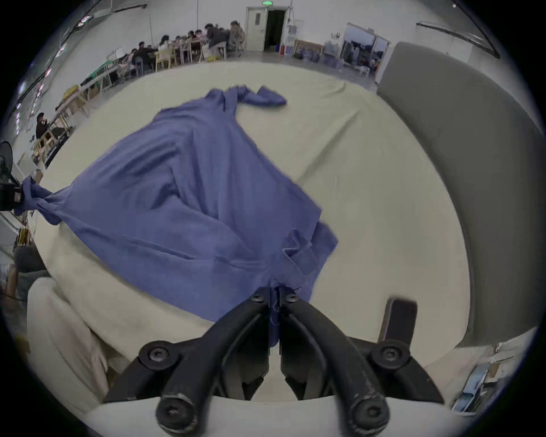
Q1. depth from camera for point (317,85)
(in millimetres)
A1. 558 millimetres

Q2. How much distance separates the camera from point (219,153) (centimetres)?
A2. 25.7 centimetres

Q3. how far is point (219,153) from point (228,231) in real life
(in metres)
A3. 0.146 metres

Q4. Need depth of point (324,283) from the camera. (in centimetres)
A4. 19.6 centimetres

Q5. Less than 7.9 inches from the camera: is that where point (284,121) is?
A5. no

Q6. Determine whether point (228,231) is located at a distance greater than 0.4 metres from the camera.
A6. no

